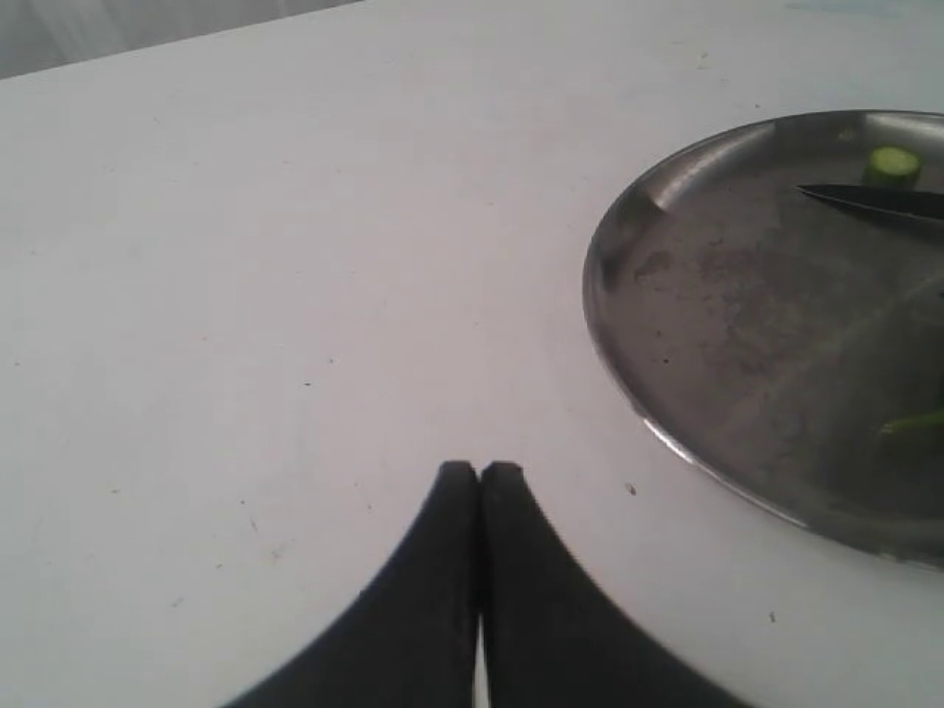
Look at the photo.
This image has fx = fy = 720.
(1) Is the vegetable at (893, 165) leftwards compared to the claw?
Solution: No
(2) In camera terms, does the TCP go up or down to point at the vegetable at (893, 165)?
Solution: Up, in its own frame.
(3) State whether the knife at (879, 199) appears left or right of the gripper.
Solution: I'd say right.
